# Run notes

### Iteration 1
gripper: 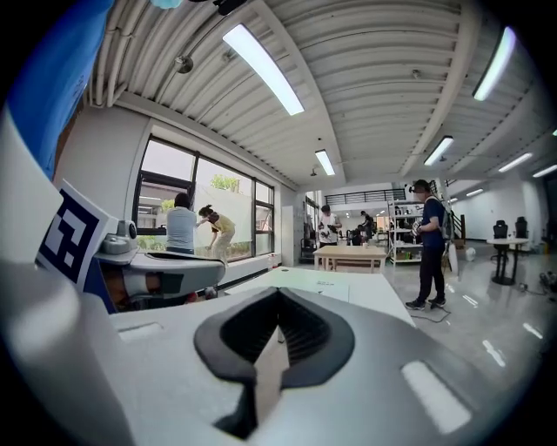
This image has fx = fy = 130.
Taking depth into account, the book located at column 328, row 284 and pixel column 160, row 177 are 2.7m apart.
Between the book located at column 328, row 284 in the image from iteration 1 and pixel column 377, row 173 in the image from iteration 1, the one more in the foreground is the book located at column 328, row 284 in the image from iteration 1.
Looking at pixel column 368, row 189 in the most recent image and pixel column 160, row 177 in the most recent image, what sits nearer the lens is pixel column 160, row 177 in the most recent image.

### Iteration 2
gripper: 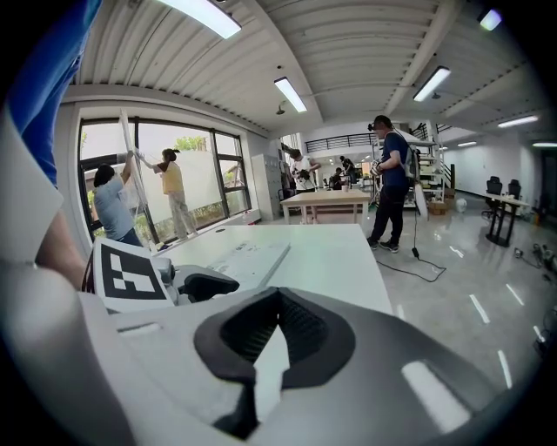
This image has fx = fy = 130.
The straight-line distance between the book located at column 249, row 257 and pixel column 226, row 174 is 3.4m.
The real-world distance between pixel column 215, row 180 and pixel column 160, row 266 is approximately 3.2m.
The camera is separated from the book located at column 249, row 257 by 0.4m.
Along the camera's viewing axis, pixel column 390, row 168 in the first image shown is 3.2m out.
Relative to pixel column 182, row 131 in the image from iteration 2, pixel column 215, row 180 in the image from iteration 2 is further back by 0.9m.
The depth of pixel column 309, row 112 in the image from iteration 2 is 3.0m.
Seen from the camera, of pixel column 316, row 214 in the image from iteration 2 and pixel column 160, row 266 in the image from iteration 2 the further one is pixel column 316, row 214 in the image from iteration 2.
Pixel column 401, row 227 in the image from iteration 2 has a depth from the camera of 1.3m.
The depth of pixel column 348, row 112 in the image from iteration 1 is 1.6m.
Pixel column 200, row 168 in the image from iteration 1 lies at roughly 2.3m from the camera.
